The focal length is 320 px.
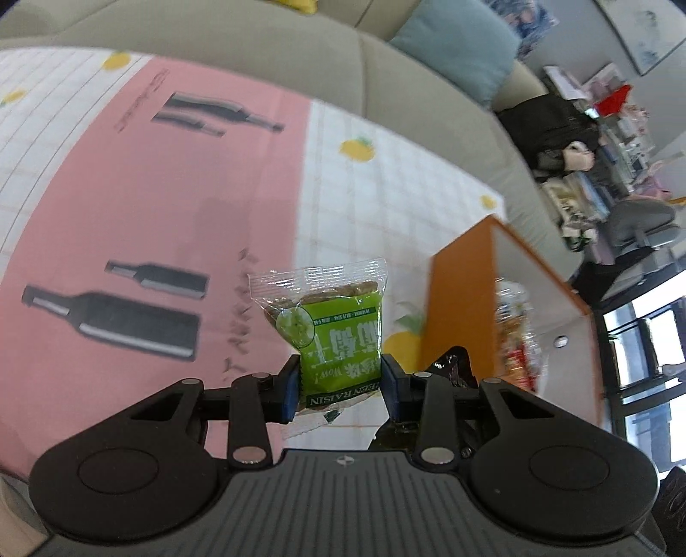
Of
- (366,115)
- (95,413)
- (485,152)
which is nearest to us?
(95,413)

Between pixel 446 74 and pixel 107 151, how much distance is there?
1.072 meters

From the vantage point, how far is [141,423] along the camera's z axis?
62 mm

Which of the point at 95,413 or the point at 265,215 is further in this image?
the point at 265,215

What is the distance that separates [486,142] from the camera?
78.7cm

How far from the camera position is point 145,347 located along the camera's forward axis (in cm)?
22.2

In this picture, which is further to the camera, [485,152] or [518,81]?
[518,81]

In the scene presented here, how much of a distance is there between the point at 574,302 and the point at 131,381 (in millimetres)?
593

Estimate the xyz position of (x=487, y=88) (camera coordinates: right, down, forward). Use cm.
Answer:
(52.8, -73.1, 93.1)

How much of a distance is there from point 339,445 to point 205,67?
57.5 cm

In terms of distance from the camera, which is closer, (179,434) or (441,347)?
(179,434)

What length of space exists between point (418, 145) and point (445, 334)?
1.429 feet

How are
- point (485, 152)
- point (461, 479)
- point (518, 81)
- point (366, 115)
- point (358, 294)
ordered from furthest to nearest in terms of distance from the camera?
1. point (518, 81)
2. point (485, 152)
3. point (366, 115)
4. point (358, 294)
5. point (461, 479)

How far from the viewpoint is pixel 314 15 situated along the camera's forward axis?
27.00 inches

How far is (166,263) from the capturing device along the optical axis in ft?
0.853

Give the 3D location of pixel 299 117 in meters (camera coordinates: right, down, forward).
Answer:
(-0.070, -0.261, 0.444)

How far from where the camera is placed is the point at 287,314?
13.1 cm

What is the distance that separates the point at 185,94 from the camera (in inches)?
13.99

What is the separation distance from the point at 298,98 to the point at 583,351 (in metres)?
0.642

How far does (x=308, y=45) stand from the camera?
1.872 ft

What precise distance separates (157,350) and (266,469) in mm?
220

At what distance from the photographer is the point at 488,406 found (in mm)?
80

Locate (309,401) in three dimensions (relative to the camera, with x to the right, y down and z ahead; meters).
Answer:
(-0.015, 0.051, 0.133)
